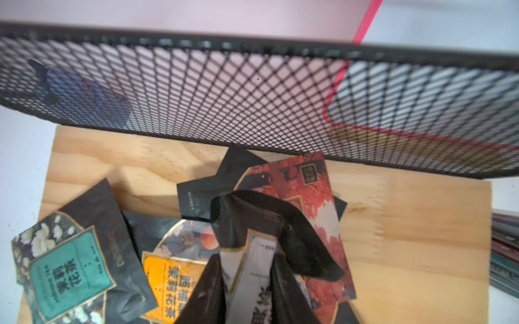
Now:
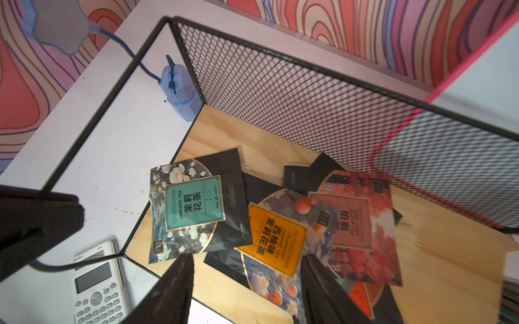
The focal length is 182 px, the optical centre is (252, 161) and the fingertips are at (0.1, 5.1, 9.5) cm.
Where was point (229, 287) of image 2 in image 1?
out of view
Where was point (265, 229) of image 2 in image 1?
[169, 284]
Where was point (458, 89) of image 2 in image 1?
out of view
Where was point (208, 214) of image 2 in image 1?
[92, 285]
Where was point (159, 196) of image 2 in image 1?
[25, 279]
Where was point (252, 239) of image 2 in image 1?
[157, 300]
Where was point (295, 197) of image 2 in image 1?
[199, 228]
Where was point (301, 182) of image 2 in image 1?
[203, 203]
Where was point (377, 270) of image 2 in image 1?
[323, 287]
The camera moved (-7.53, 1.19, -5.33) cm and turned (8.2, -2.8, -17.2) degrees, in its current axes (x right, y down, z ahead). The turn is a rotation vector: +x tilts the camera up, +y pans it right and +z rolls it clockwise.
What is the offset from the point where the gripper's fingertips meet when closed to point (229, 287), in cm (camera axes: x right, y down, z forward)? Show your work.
Same point in image 1: out of view, so can't triangulate
Depth by eye ≈ 15.6 cm
Right of the camera ≈ -2.0 cm
Down from the camera ≈ 10.1 cm
Offset = (right, down, depth) - fingertips = (-2.0, 10.1, 15.6) - (0.1, 5.1, 9.5) = (-2.1, 5.0, 6.1) cm
Is that point where the fingertips would close? no
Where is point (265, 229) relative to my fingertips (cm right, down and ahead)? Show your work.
Same point in image 1: (169, 284)
Lens distortion: small
Corrected for the turn = (169, 284) rotated by (-8.2, 2.8, 17.2) degrees = (133, 289)
Disparity in x = 133 - 265 = -132 px
Pixels from centre = 133 - 252 = -119 px
Depth = (focal length · move right - pixels from centre · move ahead) / disparity = (182 · (-7.53) - (-119) · (-5.33)) / (-132) = (-1370.46 - 634.27) / (-132) = -2004.73 / (-132) = 15.2 cm
Right of the camera ≈ 1.1 cm
Down from the camera ≈ 5.3 cm
Offset = (right, down, depth) - fingertips = (1.1, 5.3, 15.2) - (0.1, 5.1, 9.5) = (1.0, 0.2, 5.7) cm
Is that point where the fingertips would close? no
